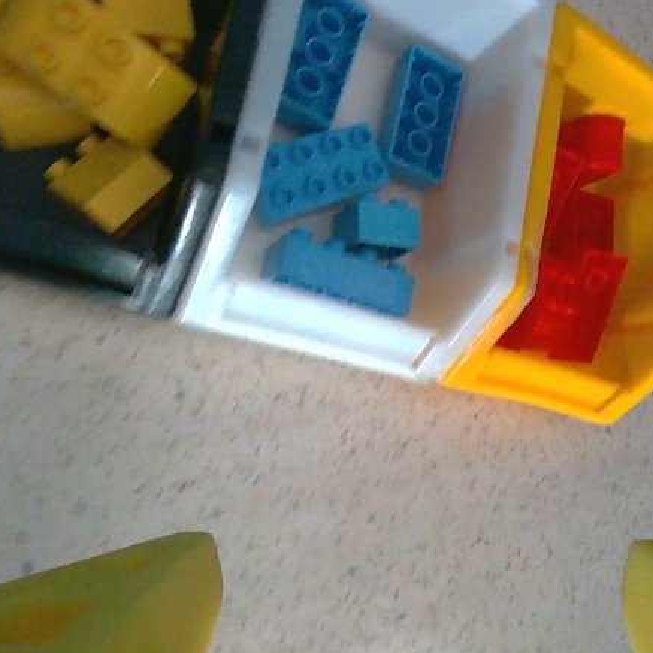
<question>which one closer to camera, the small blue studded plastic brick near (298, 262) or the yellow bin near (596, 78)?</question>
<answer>the small blue studded plastic brick</answer>
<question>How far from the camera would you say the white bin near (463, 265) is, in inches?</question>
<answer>10.4 inches</answer>
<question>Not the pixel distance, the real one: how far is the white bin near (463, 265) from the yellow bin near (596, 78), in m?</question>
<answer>0.127 meters</answer>
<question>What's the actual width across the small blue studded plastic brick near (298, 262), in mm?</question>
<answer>21 millimeters</answer>
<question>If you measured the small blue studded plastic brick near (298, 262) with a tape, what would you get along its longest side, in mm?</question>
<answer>66 millimeters</answer>
